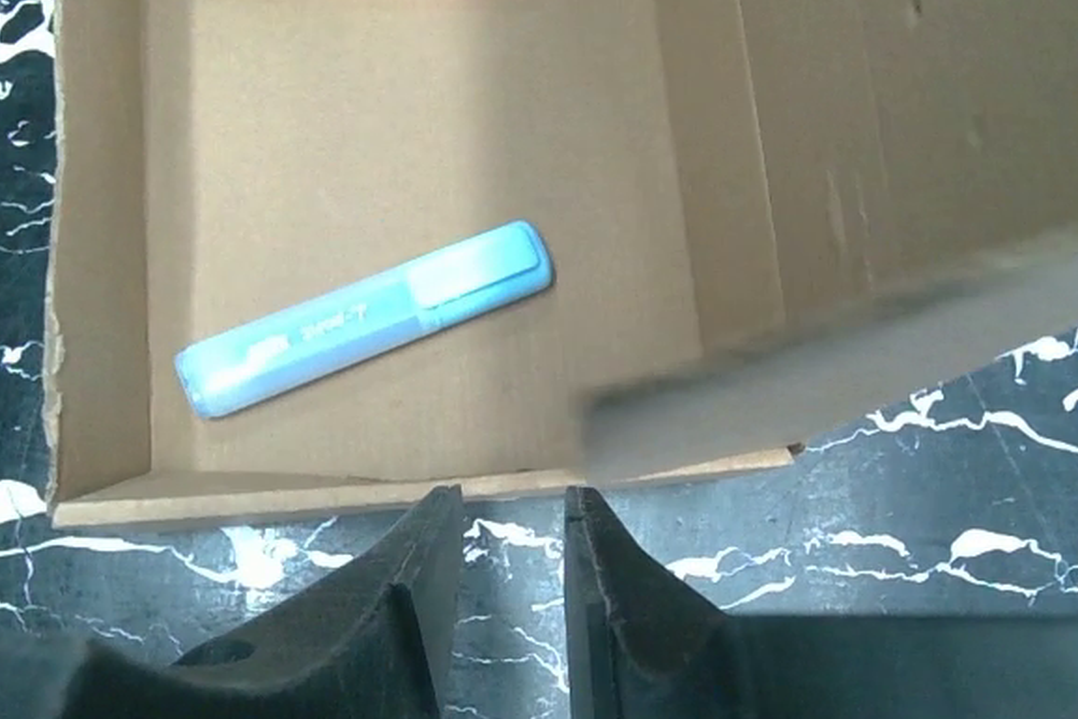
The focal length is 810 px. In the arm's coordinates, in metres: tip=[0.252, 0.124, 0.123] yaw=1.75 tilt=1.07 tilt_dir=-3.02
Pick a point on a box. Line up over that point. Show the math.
Box: pixel (699, 139)
Where the gripper would land: (482, 530)
Offset right in the picture ~ 0.067 m
Offset up in the picture ~ 0.124 m
Picture right, in the arm's axes = (cos(yaw), sin(yaw)) = (cos(1.75), sin(1.75)) = (-0.178, 0.984)
Picture up, in the arm's axes = (-sin(yaw), cos(yaw)) = (-0.984, -0.178)
Move = offset right * picture right + offset up * picture up = 0.067 * (-0.178, 0.984) + 0.124 * (-0.984, -0.178) = (-0.134, 0.044) m
Target = tip + move = (0.252, 0.124) + (-0.134, 0.044) = (0.118, 0.168) m
Distance to move = sqrt((-0.134)**2 + 0.044**2) = 0.141 m
Already lined up (within 0.02 m)? 0.141 >= 0.02, so no
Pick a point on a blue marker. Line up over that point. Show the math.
Blue marker: pixel (486, 271)
Where the gripper would land: (482, 530)
Offset right in the picture ~ -0.001 m
Offset up in the picture ~ 0.079 m
Picture right, in the arm's axes = (cos(yaw), sin(yaw)) = (cos(1.75), sin(1.75)) = (-0.178, 0.984)
Picture up, in the arm's axes = (-sin(yaw), cos(yaw)) = (-0.984, -0.178)
Move = offset right * picture right + offset up * picture up = -0.001 * (-0.178, 0.984) + 0.079 * (-0.984, -0.178) = (-0.078, -0.015) m
Target = tip + move = (0.252, 0.124) + (-0.078, -0.015) = (0.174, 0.109) m
Distance to move = sqrt((-0.078)**2 + (-0.015)**2) = 0.079 m
Already lined up (within 0.02 m)? 0.079 >= 0.02, so no
